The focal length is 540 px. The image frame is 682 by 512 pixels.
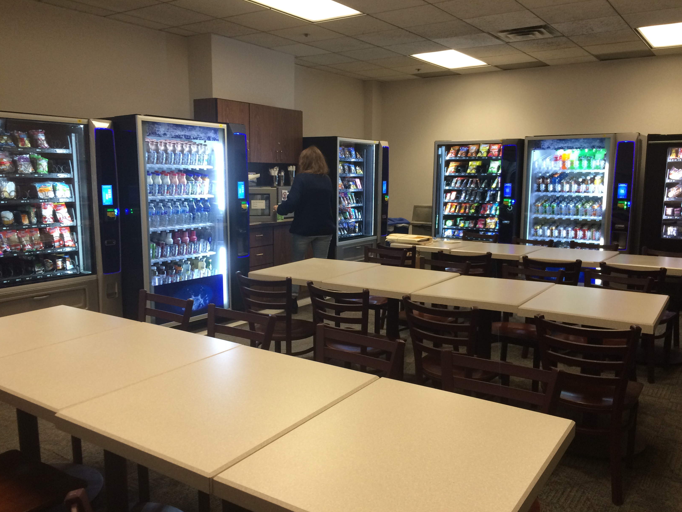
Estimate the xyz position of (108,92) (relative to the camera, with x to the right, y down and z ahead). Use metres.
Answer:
(-2.33, -1.64, 5.41)

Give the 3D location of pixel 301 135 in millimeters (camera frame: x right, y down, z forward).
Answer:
(-524, -1576, 7096)

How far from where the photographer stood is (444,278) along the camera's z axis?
3.85 m

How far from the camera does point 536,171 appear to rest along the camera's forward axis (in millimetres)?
7256

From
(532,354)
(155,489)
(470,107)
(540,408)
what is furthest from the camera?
(470,107)

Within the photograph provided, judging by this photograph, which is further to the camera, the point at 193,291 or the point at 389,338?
the point at 193,291

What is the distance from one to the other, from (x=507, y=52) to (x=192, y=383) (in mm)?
6444

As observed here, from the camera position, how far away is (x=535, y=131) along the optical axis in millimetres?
7971

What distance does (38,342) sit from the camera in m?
2.35

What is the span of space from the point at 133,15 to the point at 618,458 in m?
5.40

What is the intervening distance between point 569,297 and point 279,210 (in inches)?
131

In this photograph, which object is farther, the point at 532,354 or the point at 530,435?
the point at 532,354

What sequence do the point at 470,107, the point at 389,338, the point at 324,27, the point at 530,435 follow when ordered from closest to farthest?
the point at 530,435 < the point at 389,338 < the point at 324,27 < the point at 470,107

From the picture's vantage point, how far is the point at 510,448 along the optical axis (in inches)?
57.3

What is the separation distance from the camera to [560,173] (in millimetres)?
7147

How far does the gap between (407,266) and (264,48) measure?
11.0ft

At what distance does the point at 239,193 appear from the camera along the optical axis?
5.50 metres

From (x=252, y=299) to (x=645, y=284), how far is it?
264 cm

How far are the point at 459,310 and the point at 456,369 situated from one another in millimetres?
353

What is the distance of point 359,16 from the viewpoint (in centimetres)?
532

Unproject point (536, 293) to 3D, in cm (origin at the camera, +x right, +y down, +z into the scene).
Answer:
(122, 23, 337)

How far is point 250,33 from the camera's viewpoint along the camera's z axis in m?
5.95

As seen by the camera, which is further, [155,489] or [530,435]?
[155,489]
